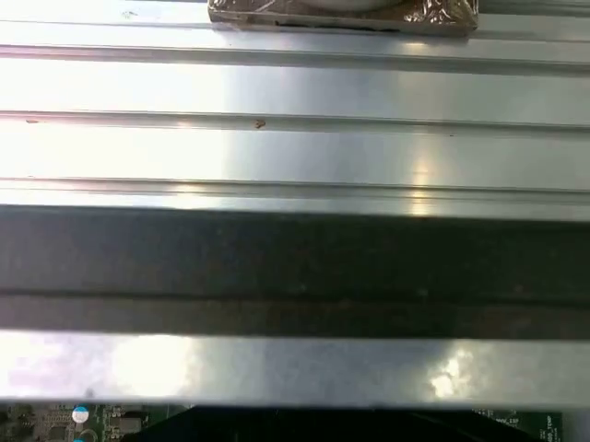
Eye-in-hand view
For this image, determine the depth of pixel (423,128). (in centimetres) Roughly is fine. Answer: 22
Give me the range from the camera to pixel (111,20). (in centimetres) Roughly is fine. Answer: 22
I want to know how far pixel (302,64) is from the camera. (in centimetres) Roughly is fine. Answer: 22
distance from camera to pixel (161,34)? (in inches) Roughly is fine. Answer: 9
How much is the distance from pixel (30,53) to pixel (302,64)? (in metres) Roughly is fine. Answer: 0.16
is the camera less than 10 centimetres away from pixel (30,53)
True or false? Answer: False
